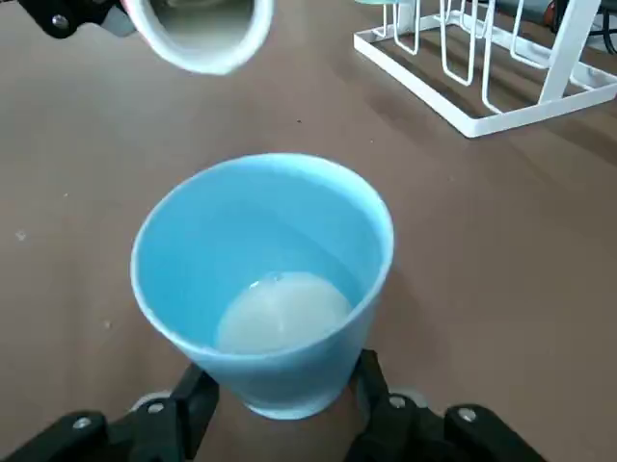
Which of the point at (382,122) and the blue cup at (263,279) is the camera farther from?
the point at (382,122)
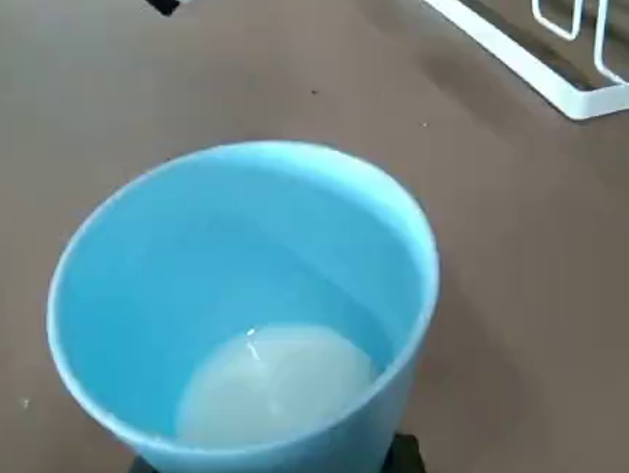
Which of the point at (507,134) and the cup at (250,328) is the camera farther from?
the point at (507,134)
